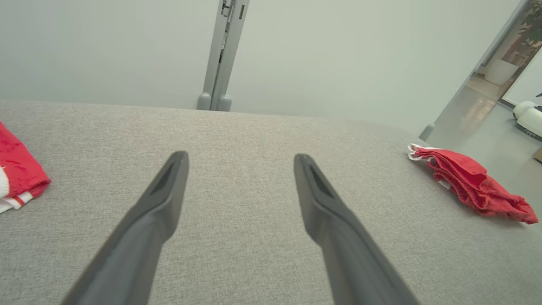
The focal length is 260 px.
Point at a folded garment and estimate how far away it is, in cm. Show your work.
Position in the image: (471, 183)
Endpoints: (460, 200), (485, 168)
Apparent span = sqrt((485 - 460)^2 + (200 - 168)^2) = 41 px
Real span ≈ 6.1 cm
Distance from the camera = focal length * real span / apparent span = 260 * 6.1 / 41 = 38.7 cm
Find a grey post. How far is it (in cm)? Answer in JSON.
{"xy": [224, 31], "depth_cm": 72.2}
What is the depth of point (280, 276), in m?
0.238
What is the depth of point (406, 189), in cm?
40.5
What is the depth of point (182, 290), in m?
0.209
